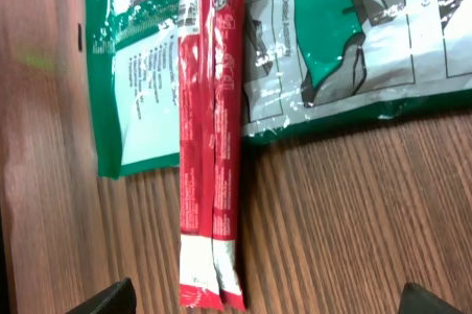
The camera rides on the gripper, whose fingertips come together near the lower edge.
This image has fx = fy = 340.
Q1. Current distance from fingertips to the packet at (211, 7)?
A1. 111 mm.

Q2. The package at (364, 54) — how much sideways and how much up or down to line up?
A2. 33 mm to the right, then 61 mm up.

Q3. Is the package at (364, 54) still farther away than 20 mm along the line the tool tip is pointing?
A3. Yes.

